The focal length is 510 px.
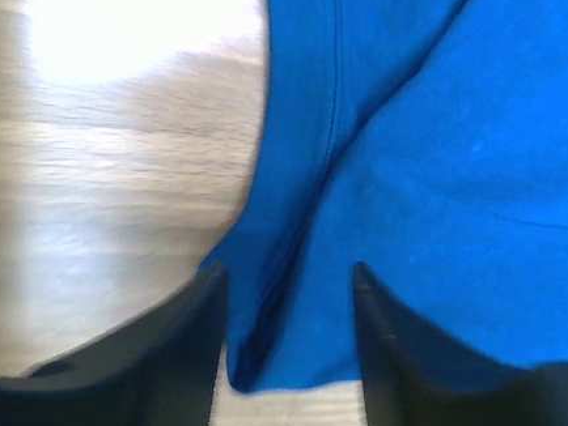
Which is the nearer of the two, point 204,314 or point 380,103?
point 204,314

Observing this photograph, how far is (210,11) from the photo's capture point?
167 mm

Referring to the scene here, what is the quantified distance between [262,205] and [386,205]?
1.82 inches

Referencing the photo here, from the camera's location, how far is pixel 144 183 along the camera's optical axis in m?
0.176

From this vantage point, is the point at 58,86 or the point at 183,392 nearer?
the point at 183,392

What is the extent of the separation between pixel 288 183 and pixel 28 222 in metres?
0.088

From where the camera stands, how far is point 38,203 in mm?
171

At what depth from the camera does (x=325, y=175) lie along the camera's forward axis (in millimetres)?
184

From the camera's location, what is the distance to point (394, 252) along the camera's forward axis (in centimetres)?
19.5

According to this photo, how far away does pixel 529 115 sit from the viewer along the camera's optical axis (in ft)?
0.620

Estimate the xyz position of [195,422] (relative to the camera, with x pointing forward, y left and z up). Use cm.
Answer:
(9.3, 1.6, -3.8)

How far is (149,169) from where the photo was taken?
175 millimetres

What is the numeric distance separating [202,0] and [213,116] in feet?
0.122

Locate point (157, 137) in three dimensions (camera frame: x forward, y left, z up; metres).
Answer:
(0.173, 0.042, 0.025)

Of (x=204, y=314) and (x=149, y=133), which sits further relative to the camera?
(x=149, y=133)

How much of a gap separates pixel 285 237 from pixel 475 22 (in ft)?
0.334

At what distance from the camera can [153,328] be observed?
9.5 centimetres

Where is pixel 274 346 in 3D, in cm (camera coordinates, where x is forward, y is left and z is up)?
(19.6, 0.4, -5.1)

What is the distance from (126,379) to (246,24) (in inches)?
5.21

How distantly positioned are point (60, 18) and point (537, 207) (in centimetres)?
18.4

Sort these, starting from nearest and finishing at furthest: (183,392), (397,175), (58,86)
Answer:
1. (183,392)
2. (58,86)
3. (397,175)

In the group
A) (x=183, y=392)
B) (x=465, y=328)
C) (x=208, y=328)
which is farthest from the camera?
(x=465, y=328)

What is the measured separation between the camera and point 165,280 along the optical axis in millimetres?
185
